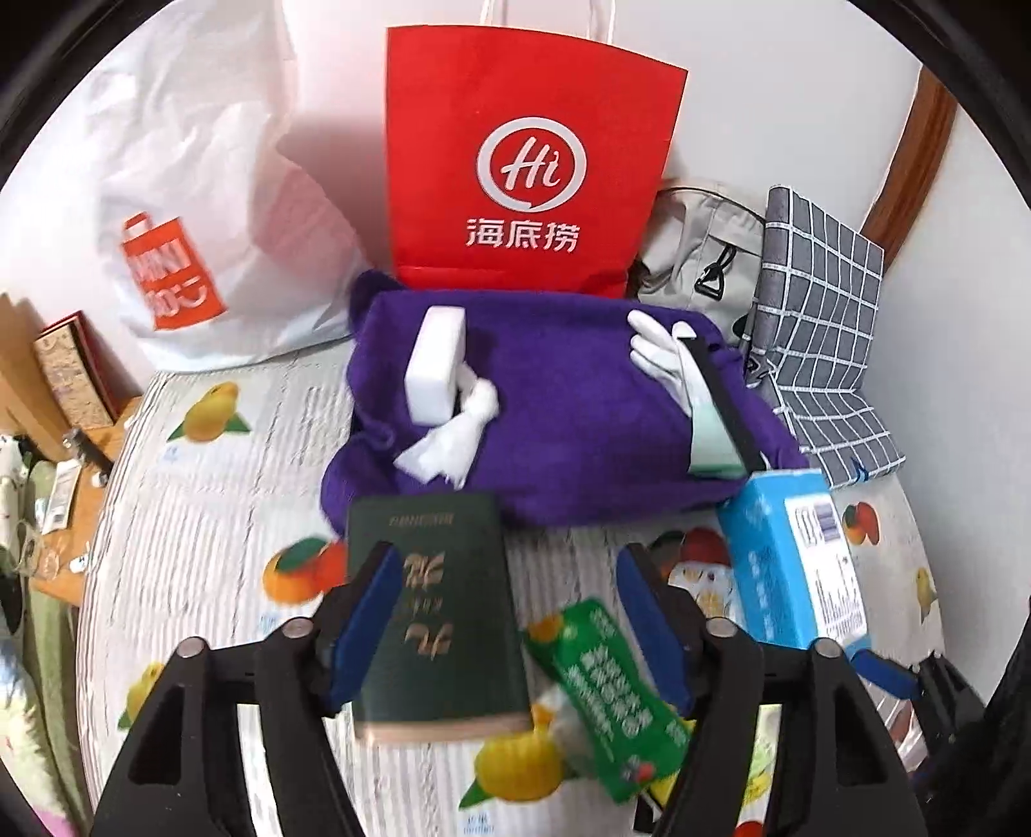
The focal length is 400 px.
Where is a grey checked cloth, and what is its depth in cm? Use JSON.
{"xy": [807, 344], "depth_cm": 33.1}
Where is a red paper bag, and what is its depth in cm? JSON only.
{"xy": [528, 146], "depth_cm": 23.4}
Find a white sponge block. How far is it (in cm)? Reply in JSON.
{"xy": [431, 379], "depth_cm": 24.9}
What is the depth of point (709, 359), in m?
0.306
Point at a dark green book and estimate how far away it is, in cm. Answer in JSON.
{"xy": [445, 675], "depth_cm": 14.6}
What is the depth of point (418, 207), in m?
0.273
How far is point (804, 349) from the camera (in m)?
0.335
